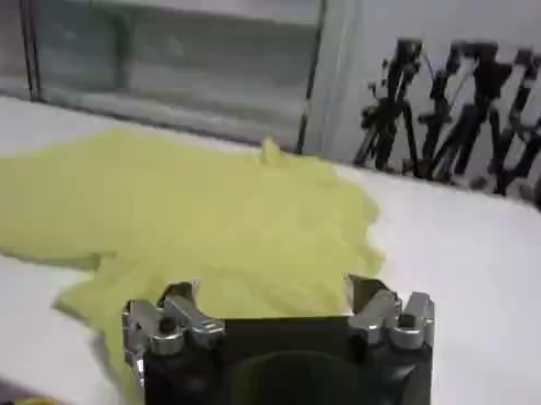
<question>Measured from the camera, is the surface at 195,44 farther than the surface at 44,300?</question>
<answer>Yes.</answer>
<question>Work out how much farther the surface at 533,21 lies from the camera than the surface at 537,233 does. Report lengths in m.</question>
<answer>~0.686 m.</answer>
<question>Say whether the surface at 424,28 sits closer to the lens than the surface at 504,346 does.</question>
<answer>No.</answer>
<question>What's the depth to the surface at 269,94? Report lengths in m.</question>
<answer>~1.254 m.</answer>
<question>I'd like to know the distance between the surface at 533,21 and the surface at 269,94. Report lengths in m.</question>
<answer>~0.805 m.</answer>
